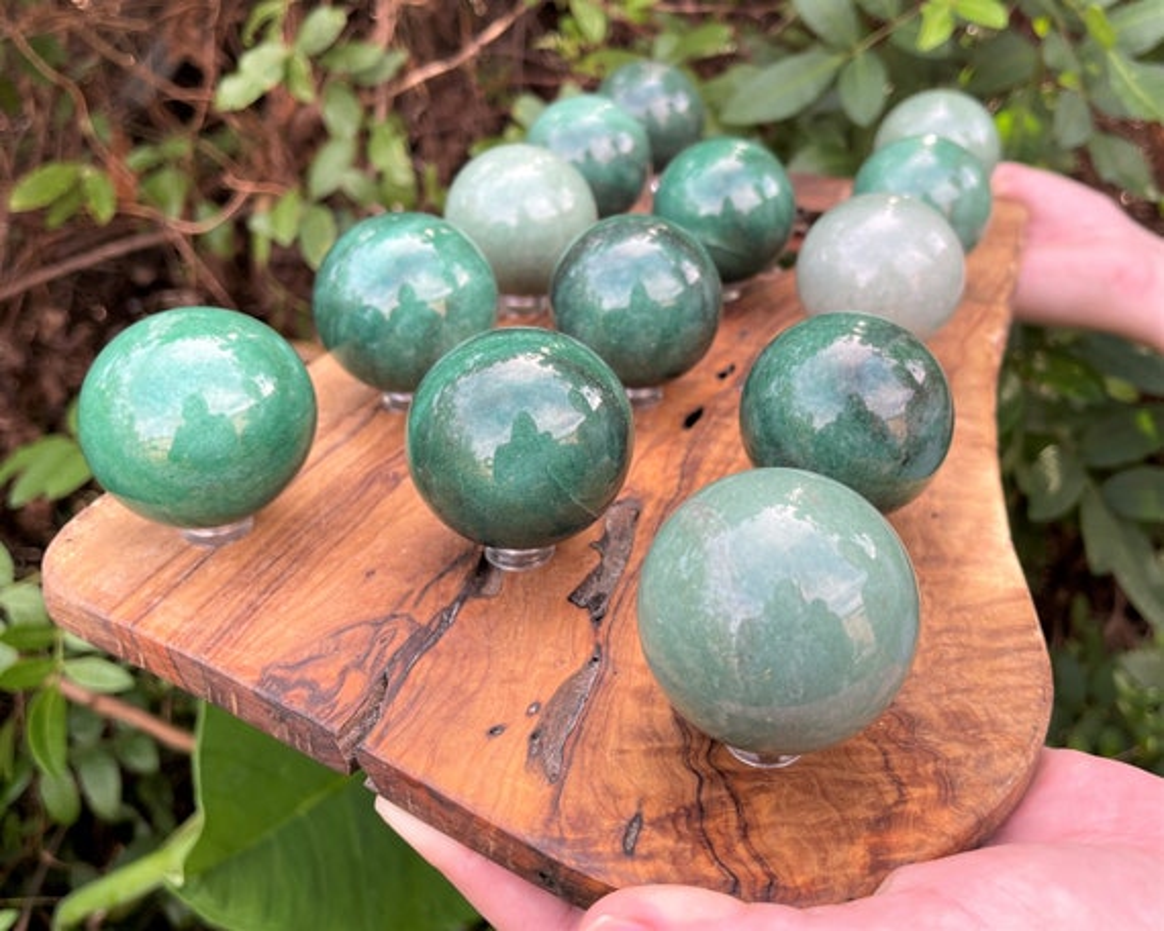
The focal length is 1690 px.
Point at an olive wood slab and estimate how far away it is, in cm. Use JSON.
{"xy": [566, 644], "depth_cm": 36.6}
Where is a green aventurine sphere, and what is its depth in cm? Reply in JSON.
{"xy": [779, 613], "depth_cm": 31.6}
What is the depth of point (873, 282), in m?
0.441
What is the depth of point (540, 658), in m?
0.362
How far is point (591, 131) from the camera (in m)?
0.503
